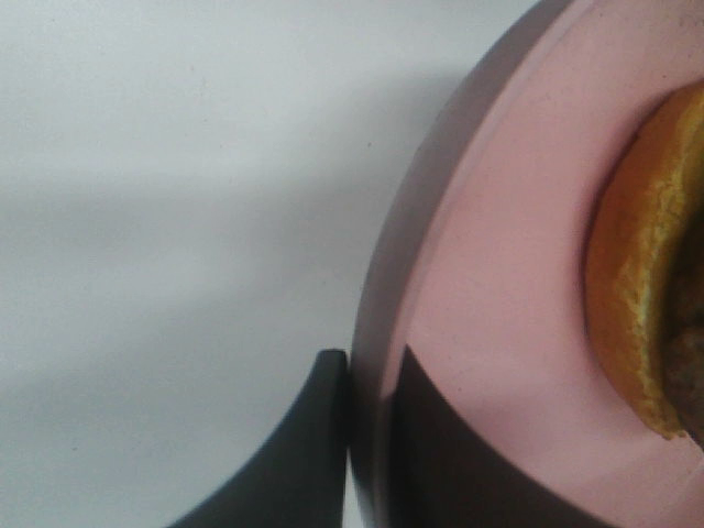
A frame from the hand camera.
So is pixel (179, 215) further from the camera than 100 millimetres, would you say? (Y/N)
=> Y
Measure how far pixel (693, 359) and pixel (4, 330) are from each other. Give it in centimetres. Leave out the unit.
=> 20.4
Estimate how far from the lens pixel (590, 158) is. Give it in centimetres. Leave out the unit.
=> 13.4
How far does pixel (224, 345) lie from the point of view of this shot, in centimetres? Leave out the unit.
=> 22.9
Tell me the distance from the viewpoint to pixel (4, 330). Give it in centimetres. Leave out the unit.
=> 18.6
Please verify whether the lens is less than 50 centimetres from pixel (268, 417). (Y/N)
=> Y
